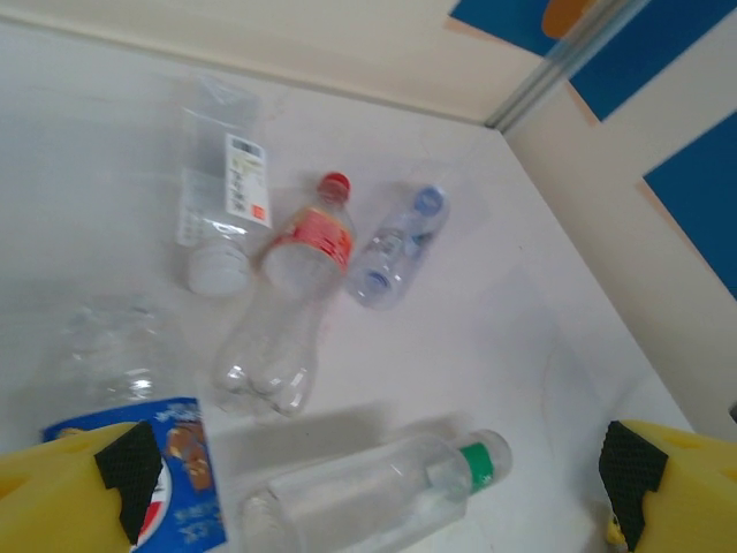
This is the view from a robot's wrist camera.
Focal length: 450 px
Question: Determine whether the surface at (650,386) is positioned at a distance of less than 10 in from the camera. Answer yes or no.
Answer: No

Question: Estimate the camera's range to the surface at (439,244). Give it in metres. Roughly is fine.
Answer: Approx. 0.52 m

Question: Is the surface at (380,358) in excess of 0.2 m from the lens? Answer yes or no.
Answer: Yes

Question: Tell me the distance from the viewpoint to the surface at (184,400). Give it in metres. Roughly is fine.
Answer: Approx. 0.24 m

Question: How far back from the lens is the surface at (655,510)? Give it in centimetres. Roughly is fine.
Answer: Approx. 8 cm

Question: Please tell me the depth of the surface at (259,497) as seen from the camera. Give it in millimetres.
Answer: Approx. 236 mm

